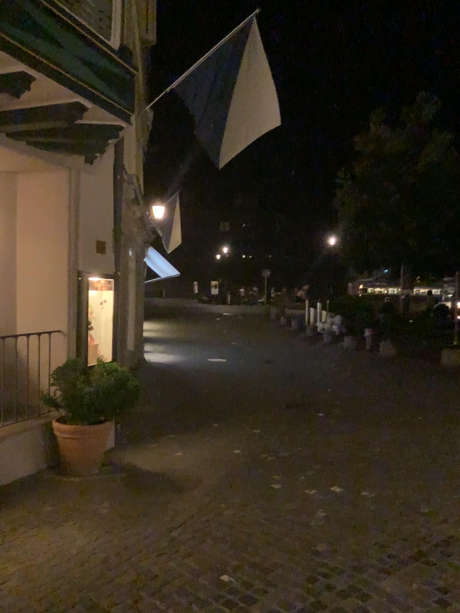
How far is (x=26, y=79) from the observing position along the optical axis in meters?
3.37

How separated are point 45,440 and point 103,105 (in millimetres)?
3075

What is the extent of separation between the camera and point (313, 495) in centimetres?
430

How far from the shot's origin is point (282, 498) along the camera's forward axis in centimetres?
423

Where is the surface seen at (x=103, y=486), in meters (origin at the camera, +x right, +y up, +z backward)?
(-1.08, -1.60, -4.38)

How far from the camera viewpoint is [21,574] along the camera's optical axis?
295 cm

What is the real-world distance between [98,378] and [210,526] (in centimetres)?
174

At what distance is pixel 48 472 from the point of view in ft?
15.3

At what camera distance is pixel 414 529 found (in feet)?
12.2

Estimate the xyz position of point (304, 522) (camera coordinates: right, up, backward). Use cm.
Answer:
(56, -165, -378)

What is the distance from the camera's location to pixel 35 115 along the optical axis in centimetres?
376

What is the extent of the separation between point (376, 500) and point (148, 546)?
6.42 ft

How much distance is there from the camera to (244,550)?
10.9ft

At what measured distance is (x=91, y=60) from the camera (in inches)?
147

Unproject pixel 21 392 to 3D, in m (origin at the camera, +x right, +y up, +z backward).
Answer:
(-1.93, -0.87, -4.75)
